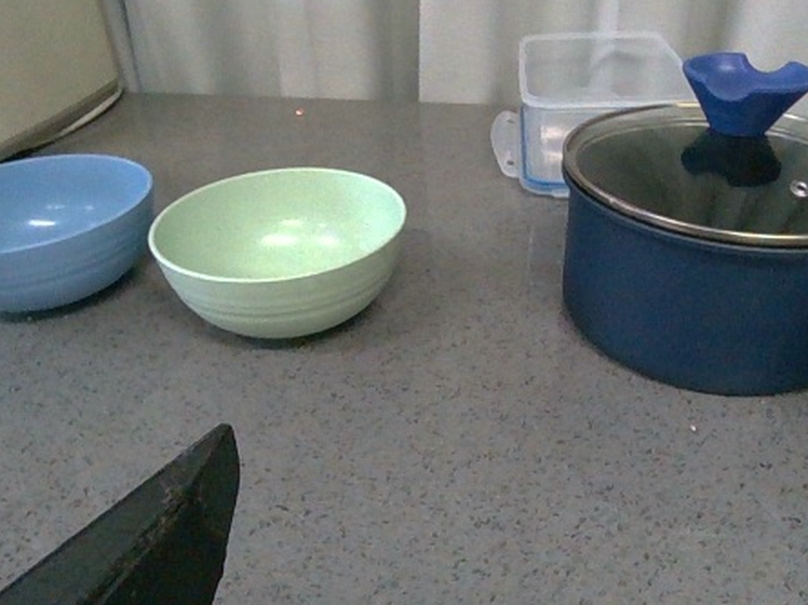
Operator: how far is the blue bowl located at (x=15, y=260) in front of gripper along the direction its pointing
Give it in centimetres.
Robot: The forward offset of the blue bowl located at (x=15, y=260) from the gripper's fingertips along the approach axis is 24.4 centimetres.
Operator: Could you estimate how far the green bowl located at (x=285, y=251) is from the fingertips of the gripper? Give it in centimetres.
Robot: Straight-line range from the fingertips to the green bowl located at (x=285, y=251): 36.3 centimetres.
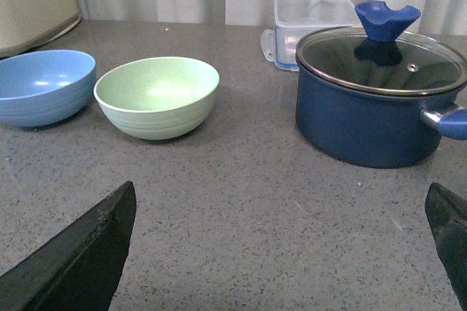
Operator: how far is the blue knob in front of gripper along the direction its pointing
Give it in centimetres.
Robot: The forward offset of the blue knob from the gripper's fingertips along the approach axis is 25.0 centimetres.
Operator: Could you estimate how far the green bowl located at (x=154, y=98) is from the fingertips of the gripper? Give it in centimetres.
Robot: Straight-line range from the fingertips to the green bowl located at (x=154, y=98): 36.3 centimetres.
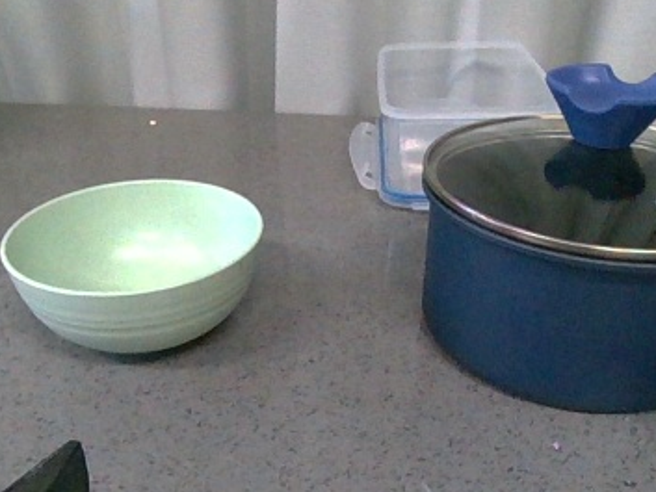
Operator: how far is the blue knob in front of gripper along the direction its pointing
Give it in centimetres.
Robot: The forward offset of the blue knob from the gripper's fingertips along the approach axis is 25.0 centimetres.
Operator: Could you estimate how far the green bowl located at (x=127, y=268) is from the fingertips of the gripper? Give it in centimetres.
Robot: Straight-line range from the fingertips to the green bowl: 36.3 centimetres.
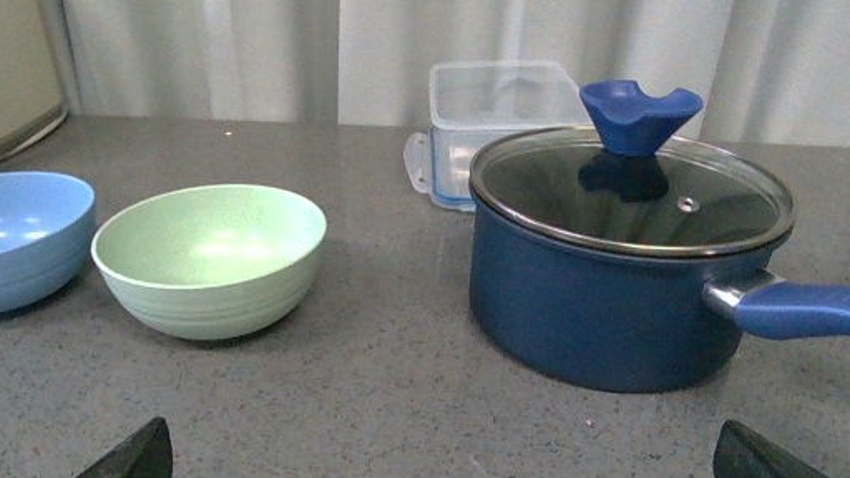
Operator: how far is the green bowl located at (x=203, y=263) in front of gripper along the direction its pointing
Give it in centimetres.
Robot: The forward offset of the green bowl from the gripper's fingertips along the approach axis is 31.3 centimetres.
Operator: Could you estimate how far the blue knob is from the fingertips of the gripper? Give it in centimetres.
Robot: Straight-line range from the fingertips to the blue knob: 27.8 centimetres.
